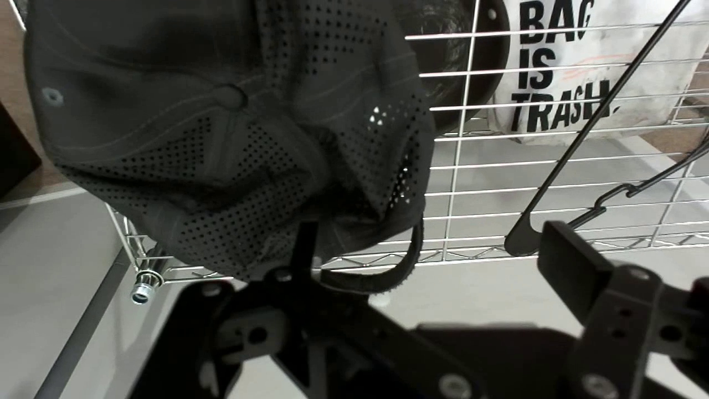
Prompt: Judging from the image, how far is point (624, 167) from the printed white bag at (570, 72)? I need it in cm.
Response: 43.8 centimeters.

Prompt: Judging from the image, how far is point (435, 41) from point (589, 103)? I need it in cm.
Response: 27.3 centimeters.

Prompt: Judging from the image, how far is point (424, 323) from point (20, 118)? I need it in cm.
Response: 141.0 centimeters.

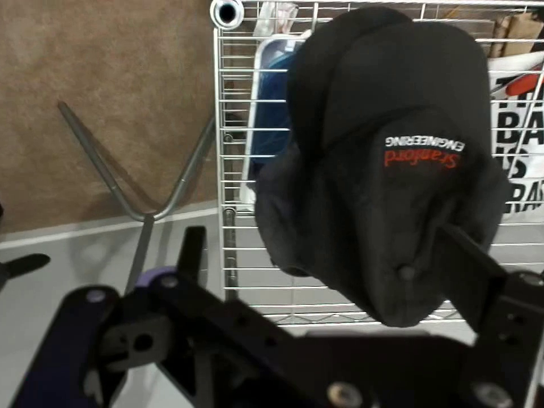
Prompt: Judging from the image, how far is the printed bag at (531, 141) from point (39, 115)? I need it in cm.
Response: 135.5 centimeters.

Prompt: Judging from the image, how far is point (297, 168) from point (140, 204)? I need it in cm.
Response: 120.0 centimeters.

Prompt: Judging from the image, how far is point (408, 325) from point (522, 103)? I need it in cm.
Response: 53.7 centimeters.

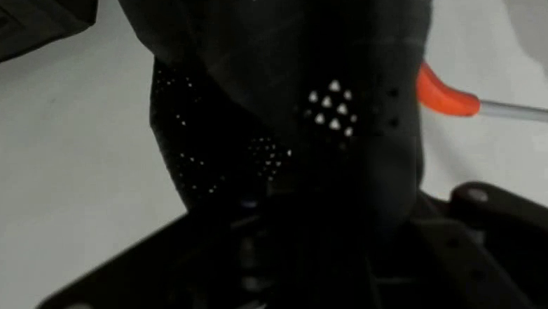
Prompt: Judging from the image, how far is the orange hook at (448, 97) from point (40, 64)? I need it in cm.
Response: 96.2 centimeters.

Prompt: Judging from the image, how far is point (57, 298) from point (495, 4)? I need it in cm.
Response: 66.1 centimeters.

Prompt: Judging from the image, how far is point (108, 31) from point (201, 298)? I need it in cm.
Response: 94.8 centimeters.

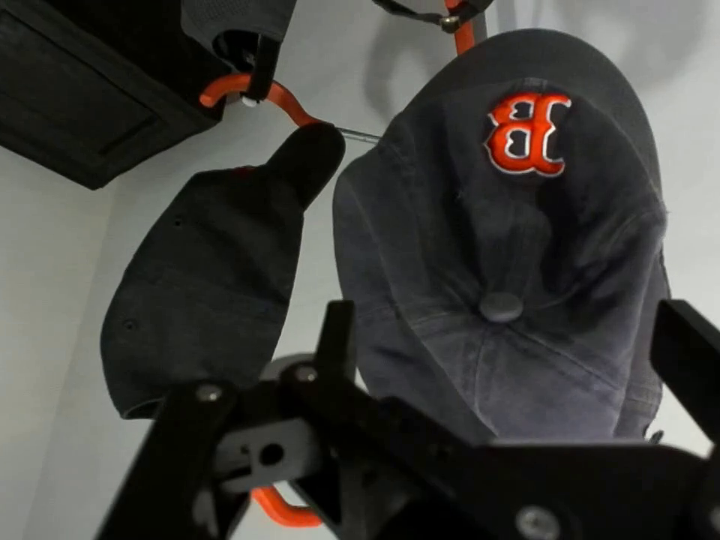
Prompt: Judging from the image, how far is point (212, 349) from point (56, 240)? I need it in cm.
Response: 133.8 centimeters.

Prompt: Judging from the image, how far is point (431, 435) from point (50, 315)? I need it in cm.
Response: 156.9 centimeters.

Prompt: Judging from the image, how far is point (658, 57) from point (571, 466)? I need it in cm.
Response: 77.8 centimeters.

